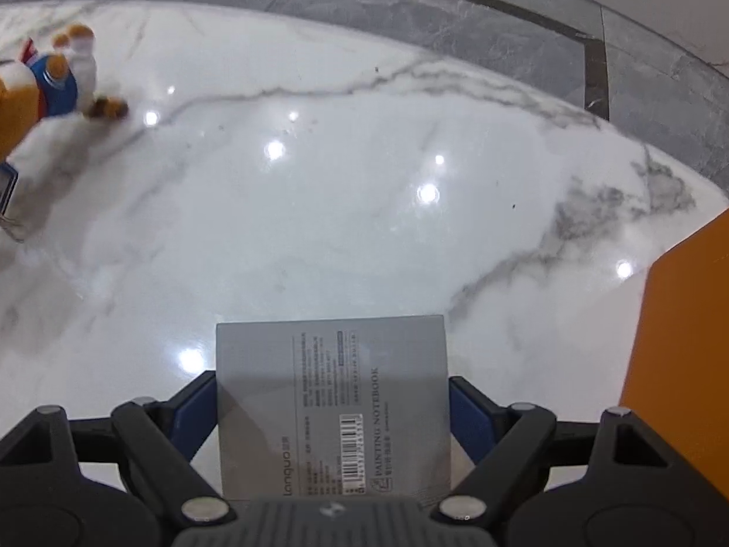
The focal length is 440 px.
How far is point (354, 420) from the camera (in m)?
0.122
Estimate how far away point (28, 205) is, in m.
0.249
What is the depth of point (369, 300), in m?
0.220
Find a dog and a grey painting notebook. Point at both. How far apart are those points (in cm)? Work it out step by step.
Dog: pixel (15, 107), depth ≈ 17.4 cm
Grey painting notebook: pixel (331, 400), depth ≈ 12.4 cm
Gap across the image ≈ 21.0 cm
Depth gap = 17.4 - 12.4 = 5.0 cm
Straight-line distance = √(gap across the image² + depth gap²) = √(21.0² + 5.0²) = 21.6 cm
